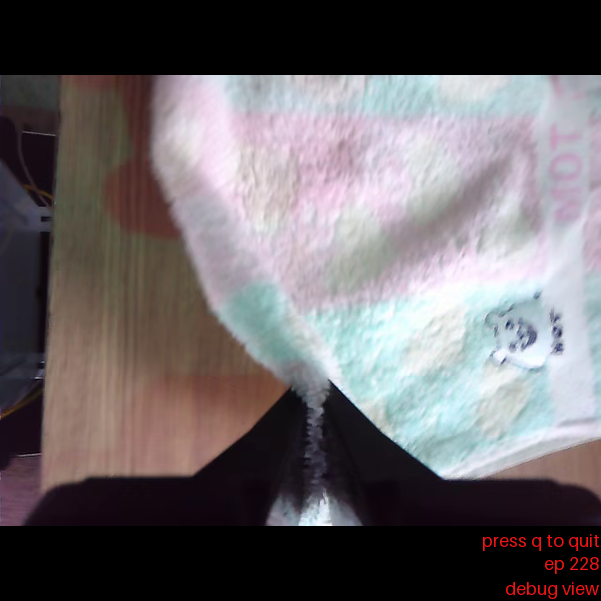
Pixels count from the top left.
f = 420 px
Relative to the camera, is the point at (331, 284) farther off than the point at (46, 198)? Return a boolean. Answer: false
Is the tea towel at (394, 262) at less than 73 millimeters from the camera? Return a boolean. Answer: false
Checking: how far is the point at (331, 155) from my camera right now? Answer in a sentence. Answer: Along the camera's viewing axis, the point at (331, 155) is 167 millimeters out.
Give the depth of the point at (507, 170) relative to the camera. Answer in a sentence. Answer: The distance between the lens and the point at (507, 170) is 184 millimeters.
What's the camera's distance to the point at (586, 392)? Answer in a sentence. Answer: Relative to the camera, the point at (586, 392) sits at a depth of 192 millimeters.
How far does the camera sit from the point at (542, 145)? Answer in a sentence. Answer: Along the camera's viewing axis, the point at (542, 145) is 191 millimeters out.
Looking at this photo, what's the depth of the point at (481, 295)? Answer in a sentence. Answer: The point at (481, 295) is at a depth of 176 millimeters.
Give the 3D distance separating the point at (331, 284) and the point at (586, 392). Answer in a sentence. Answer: Measured point to point, the point at (331, 284) and the point at (586, 392) are 130 millimeters apart.
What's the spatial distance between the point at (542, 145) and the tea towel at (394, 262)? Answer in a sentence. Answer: The straight-line distance between the point at (542, 145) and the tea towel at (394, 262) is 92 millimeters.
